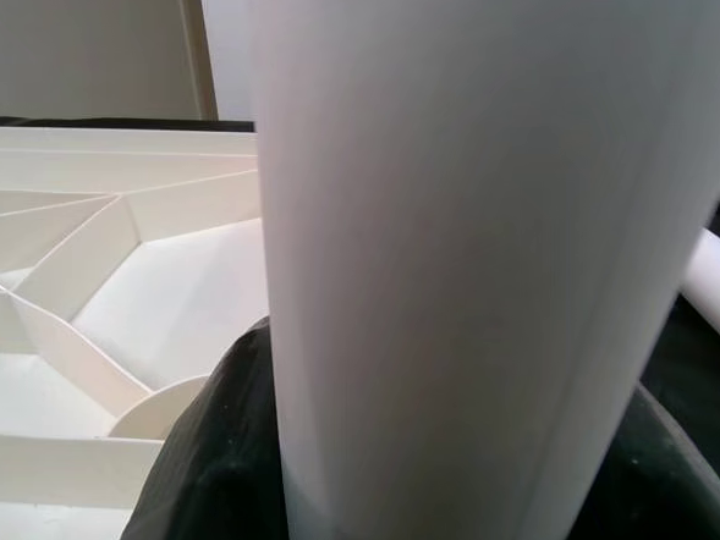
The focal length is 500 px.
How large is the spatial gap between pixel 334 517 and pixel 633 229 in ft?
0.15

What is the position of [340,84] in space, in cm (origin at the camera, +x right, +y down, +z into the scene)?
(-0.2, -1.7, 4.6)

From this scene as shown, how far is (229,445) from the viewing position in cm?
5.7

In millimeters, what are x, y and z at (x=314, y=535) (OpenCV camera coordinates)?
(-5, 32, 59)

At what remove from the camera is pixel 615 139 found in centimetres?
4.4

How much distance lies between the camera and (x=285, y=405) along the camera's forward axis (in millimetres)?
57

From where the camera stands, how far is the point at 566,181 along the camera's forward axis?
0.04m

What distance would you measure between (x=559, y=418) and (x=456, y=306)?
0.065 feet

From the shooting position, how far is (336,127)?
0.05 meters

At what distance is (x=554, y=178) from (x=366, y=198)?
0.02 meters

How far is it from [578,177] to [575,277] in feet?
0.04

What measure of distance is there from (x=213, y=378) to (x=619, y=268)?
5.2 centimetres

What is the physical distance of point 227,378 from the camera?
65mm

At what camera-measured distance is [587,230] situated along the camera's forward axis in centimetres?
4.7

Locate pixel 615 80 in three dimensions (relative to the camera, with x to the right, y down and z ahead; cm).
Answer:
(2.1, -1.6, 4.2)

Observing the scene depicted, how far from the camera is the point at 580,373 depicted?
55 millimetres

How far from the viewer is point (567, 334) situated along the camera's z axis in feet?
0.17
